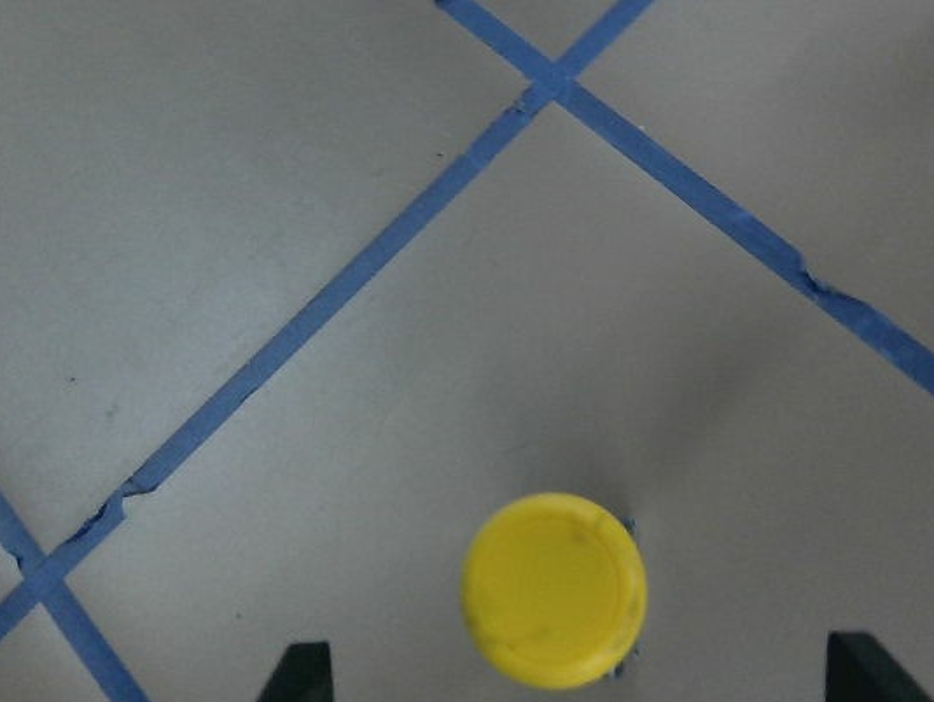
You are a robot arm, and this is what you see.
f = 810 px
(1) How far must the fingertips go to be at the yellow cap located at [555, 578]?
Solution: 1.7 centimeters, roughly.
